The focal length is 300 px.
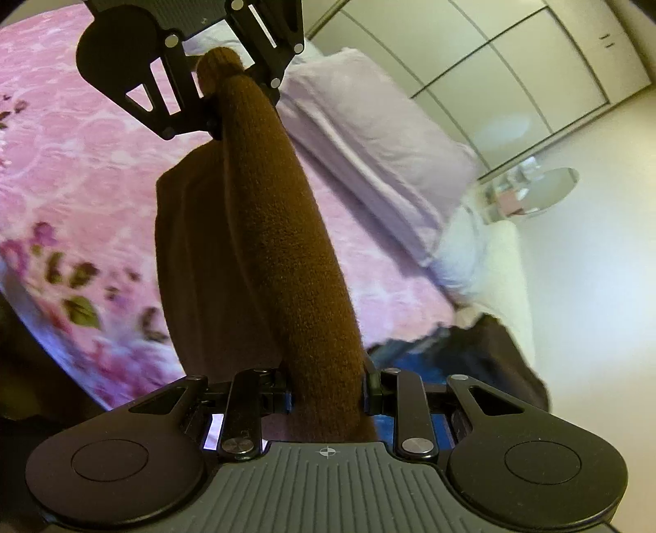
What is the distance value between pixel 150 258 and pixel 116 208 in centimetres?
12.2

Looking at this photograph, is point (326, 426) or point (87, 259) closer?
point (326, 426)

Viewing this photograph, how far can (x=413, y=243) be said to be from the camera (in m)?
0.91

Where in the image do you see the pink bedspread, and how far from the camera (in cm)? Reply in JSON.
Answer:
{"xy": [82, 156], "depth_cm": 41.5}

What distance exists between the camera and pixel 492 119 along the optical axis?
173.6cm

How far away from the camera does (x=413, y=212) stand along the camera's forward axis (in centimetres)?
83.7

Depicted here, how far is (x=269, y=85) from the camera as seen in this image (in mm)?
189

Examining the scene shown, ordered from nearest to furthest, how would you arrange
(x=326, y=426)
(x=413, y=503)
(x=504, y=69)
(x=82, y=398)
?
1. (x=413, y=503)
2. (x=326, y=426)
3. (x=82, y=398)
4. (x=504, y=69)

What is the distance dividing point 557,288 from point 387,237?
2.718 ft

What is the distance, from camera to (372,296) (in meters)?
0.81

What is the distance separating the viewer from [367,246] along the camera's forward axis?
884 mm

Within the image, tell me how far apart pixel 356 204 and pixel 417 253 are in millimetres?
251

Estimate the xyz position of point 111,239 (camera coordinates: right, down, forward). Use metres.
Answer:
(-0.357, -0.076, 0.419)

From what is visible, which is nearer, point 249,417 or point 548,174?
point 249,417

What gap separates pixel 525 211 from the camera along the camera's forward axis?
4.943ft

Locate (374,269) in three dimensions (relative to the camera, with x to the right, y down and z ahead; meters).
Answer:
(0.153, -0.040, 0.862)

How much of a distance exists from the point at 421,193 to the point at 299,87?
471 millimetres

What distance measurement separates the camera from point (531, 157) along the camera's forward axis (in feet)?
5.45
